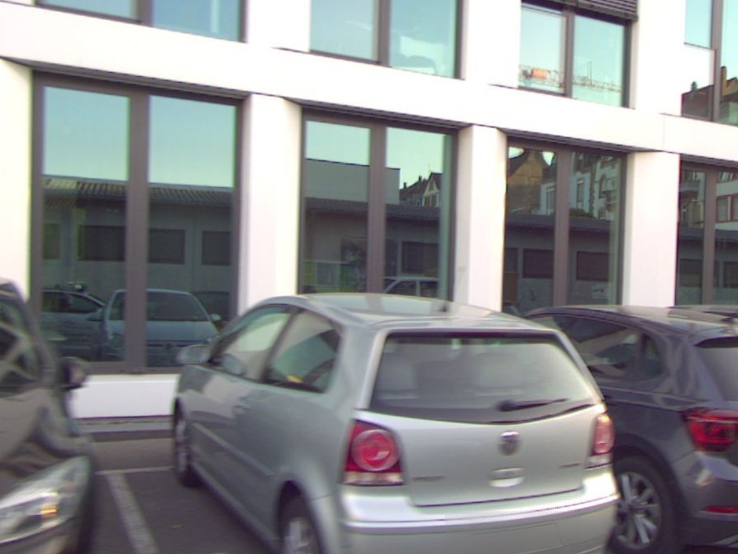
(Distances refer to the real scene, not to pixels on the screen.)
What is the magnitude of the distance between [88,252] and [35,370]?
21.4m

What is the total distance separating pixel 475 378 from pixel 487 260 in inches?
234

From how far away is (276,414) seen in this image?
3996 mm

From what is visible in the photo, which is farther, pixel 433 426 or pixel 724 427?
pixel 724 427

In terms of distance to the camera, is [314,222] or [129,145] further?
[314,222]

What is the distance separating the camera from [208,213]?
25.6 meters

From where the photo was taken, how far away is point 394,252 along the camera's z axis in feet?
89.8

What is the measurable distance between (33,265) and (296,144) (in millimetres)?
3021

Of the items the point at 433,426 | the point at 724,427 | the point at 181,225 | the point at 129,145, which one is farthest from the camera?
the point at 181,225

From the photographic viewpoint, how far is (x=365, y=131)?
9674 mm

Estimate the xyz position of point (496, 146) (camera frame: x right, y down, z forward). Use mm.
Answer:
(1591, -1551, 10115)

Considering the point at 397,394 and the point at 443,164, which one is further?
the point at 443,164

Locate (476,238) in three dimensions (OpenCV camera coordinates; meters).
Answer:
(1.32, -0.45, 9.85)

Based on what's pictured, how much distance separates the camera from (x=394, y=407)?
3.43m

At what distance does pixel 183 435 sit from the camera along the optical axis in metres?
5.62

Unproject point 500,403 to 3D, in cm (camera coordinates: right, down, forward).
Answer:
(60, 55, 361)

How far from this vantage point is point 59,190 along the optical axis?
23.9 metres

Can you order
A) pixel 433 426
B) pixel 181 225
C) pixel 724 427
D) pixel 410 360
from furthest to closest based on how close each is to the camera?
pixel 181 225 > pixel 724 427 > pixel 410 360 > pixel 433 426

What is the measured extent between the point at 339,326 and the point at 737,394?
7.70 feet

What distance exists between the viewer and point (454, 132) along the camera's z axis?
10.1 m

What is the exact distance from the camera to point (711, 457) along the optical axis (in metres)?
4.30

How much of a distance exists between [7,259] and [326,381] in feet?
17.7

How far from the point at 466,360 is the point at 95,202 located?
72.9ft
